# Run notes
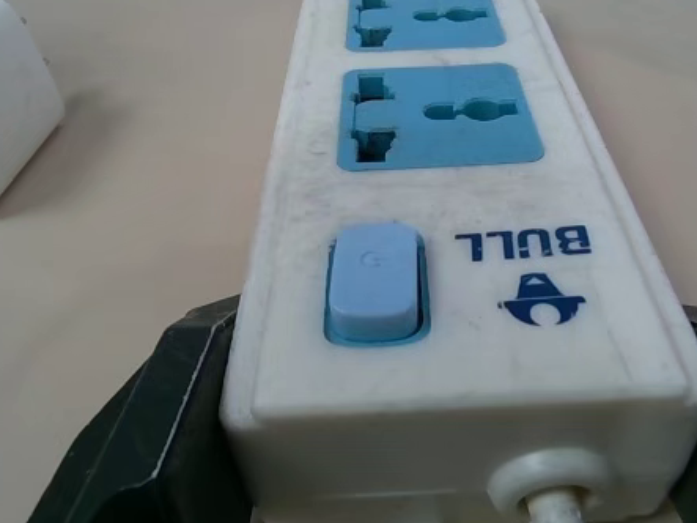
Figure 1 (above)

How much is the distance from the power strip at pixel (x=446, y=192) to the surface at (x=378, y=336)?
2.8 centimetres.
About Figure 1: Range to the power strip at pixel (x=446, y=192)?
8.9 centimetres.
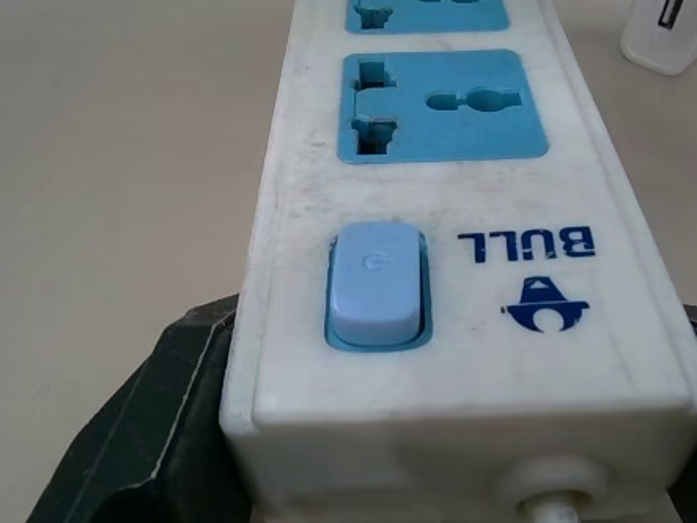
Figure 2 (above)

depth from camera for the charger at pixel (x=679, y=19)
16.6 centimetres.
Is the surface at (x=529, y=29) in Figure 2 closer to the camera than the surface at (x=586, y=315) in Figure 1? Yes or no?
No.
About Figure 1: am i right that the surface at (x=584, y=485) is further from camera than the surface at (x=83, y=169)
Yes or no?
No.
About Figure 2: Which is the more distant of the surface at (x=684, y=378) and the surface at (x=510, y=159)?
The surface at (x=510, y=159).
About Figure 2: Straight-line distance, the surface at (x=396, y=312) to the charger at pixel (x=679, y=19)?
15.2 centimetres.
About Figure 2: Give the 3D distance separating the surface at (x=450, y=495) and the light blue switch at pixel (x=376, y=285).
2.7 centimetres.
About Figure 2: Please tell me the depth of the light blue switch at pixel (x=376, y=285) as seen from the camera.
7.0 centimetres.
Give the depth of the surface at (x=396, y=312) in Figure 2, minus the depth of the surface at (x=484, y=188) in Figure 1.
-2.2 centimetres.
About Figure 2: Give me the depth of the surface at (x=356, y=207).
8.4 centimetres.
